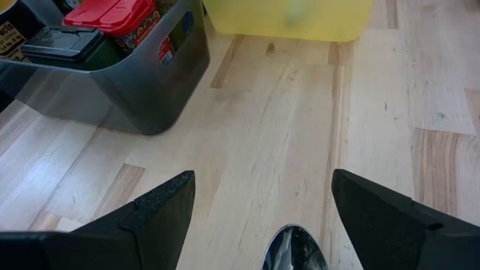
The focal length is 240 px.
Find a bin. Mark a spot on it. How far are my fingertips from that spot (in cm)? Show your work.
Where the fingertips would meet: at (264, 180), depth ≈ 11.0 cm
Bin: at (129, 97), depth ≈ 17.9 cm
Forward = object depth − fingertip depth = 17.9 − 11.0 = 6.9 cm
Right of the fingertips ≈ -9.4 cm
Down from the fingertips ≈ -4.9 cm
Total distance = √(forward² + right² + down²) = √(6.9² + (-9.4)² + (-4.9)²) = 12.6 cm
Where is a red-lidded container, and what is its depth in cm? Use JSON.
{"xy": [125, 19], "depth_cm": 17.1}
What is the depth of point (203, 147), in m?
0.203
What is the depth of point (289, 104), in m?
0.215
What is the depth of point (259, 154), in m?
0.191
